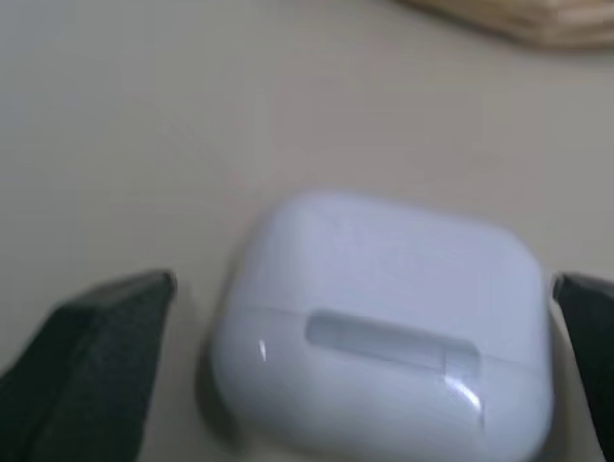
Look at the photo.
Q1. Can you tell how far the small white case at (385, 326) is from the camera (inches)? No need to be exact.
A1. 3 in

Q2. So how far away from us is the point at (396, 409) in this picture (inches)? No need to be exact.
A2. 3 in

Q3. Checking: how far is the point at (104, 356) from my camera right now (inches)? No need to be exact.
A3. 3 in

